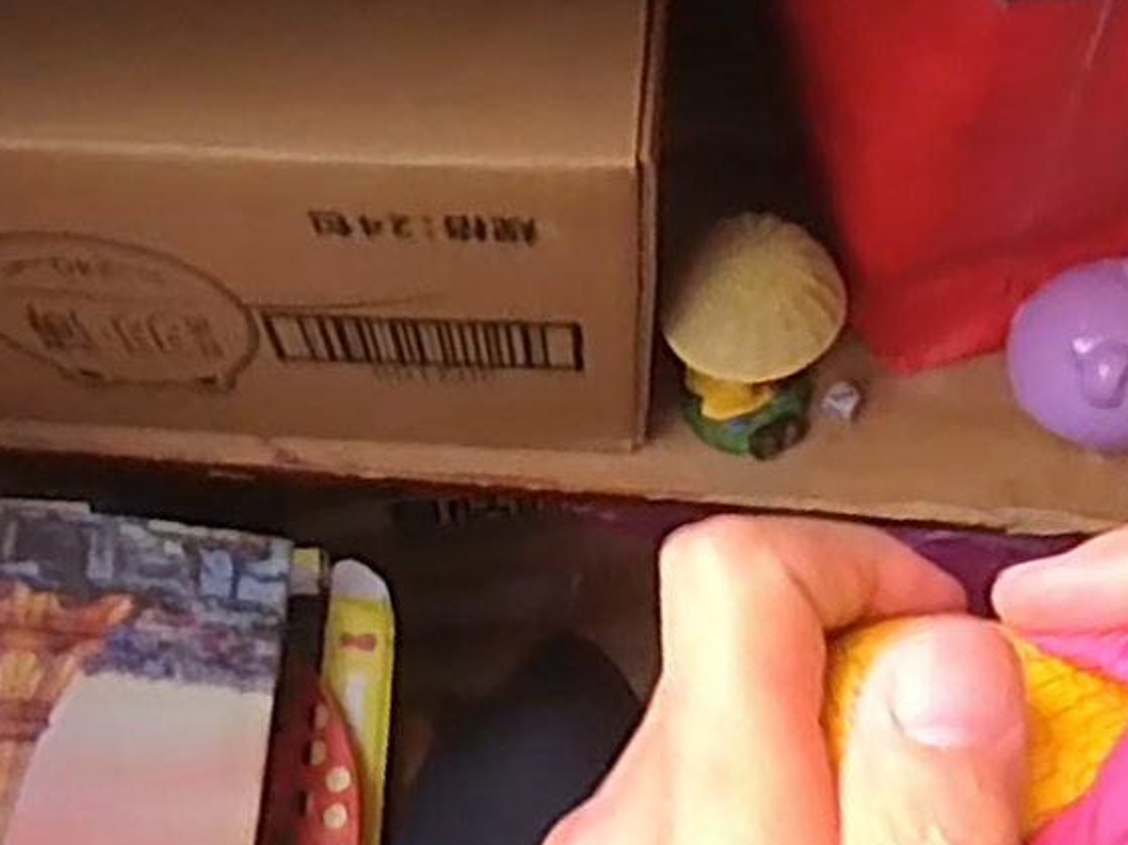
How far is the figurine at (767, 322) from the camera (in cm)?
53.8
